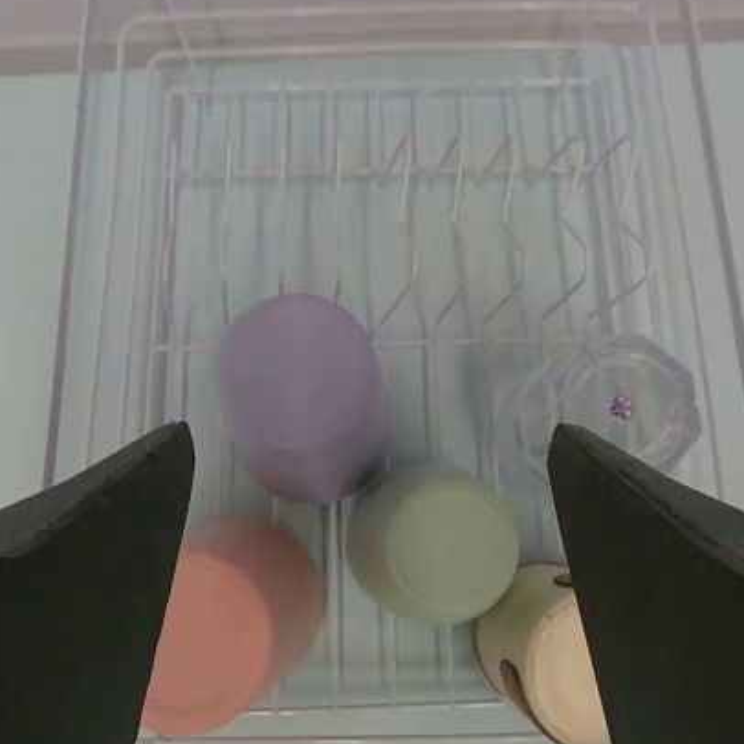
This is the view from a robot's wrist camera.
If the lilac cup @ x=299, y=382 were moved slightly leftward in the frame, would it get farther from the green cup @ x=429, y=532 in the image?
Yes.
Would tapping the beige cup @ x=532, y=642 from the right move it closer to the middle of the image?
Yes.
Turn this picture through a half turn: is the beige cup @ x=532, y=642 then on the right or left of it?
Left.
In a horizontally flipped copy of this photo, is the green cup @ x=429, y=532 to the right or left of the lilac cup @ x=299, y=382?
Left.
